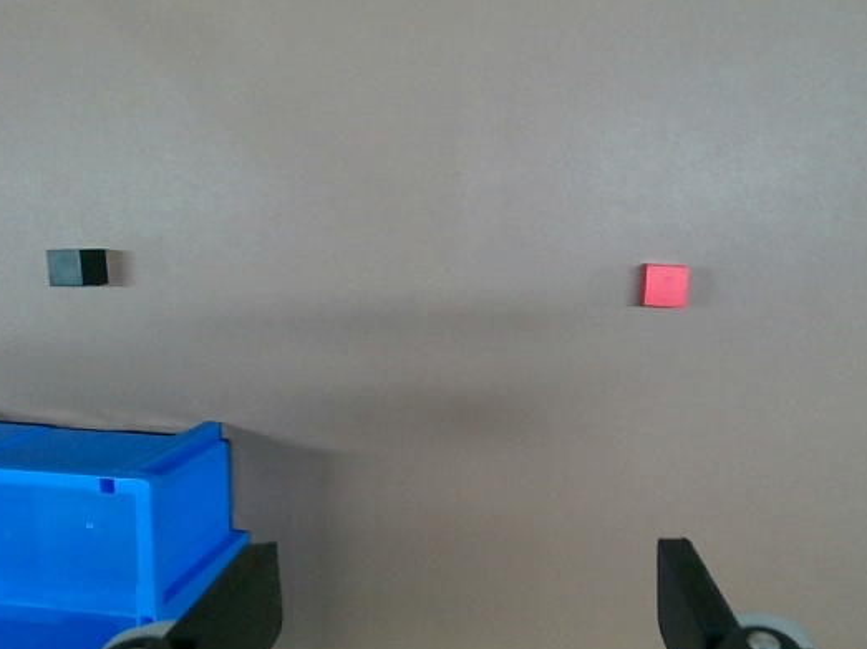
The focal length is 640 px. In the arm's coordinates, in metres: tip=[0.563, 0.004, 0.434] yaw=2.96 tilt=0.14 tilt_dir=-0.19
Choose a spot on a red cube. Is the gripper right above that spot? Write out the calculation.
Red cube: pixel (663, 278)
Spot straight below the gripper: (560, 329)
Error right in the image ≈ 0.091 m
Error up in the image ≈ 0.046 m
Image right, in the arm's axes = (cos(yaw), sin(yaw)) = (cos(2.96), sin(2.96)) = (-0.984, 0.181)
Image up, in the arm's axes = (-sin(yaw), cos(yaw)) = (-0.181, -0.984)
Move = error right · image right + error up · image up = 0.091 · (-0.984, 0.181) + 0.046 · (-0.181, -0.984) = (-0.098, -0.029) m
Goal = tip + move = (0.563, 0.004) + (-0.098, -0.029) = (0.465, -0.025) m
Distance to move = √((-0.098)² + (-0.029)²) = 0.102 m
Lined up (within 0.02 m)? 0.102 ≥ 0.02, so no
